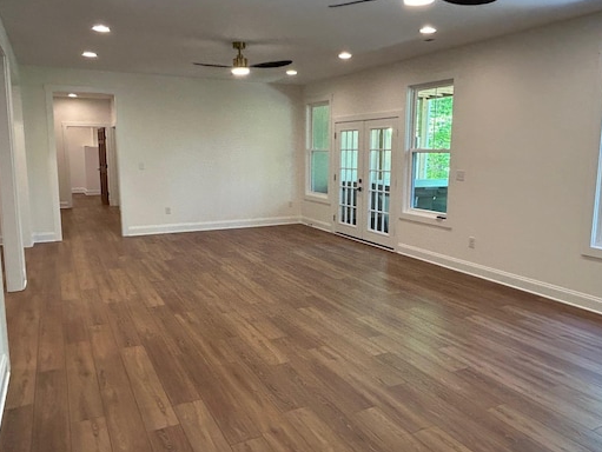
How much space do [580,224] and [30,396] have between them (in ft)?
15.0

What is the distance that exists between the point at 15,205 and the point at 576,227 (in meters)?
5.49

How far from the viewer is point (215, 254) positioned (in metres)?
6.55

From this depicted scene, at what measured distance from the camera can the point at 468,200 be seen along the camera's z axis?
5548 mm

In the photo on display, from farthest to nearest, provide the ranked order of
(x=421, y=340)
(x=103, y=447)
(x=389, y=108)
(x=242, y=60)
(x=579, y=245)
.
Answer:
(x=389, y=108), (x=242, y=60), (x=579, y=245), (x=421, y=340), (x=103, y=447)

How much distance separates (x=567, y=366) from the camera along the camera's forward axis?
3.17 metres

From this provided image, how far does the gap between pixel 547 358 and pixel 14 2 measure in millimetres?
5024

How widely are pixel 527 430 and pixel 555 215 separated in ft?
8.95

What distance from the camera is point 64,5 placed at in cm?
406

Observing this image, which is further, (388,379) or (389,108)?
(389,108)

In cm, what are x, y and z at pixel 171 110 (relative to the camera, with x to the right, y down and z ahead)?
(-215, -193, 793)

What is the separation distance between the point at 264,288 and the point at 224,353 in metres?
1.60

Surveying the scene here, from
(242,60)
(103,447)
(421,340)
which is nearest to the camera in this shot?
(103,447)

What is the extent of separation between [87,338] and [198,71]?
15.9 ft

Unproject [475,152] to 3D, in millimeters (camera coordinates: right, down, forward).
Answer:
(2012, -849, 5400)

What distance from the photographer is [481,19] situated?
4338 mm

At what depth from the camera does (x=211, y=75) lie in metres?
7.76

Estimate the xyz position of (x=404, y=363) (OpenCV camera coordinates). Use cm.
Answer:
(71, 94, 325)

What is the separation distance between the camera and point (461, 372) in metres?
3.10

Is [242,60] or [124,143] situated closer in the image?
[242,60]

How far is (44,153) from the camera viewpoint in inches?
289

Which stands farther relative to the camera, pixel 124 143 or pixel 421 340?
pixel 124 143

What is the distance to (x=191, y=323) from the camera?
4017 mm
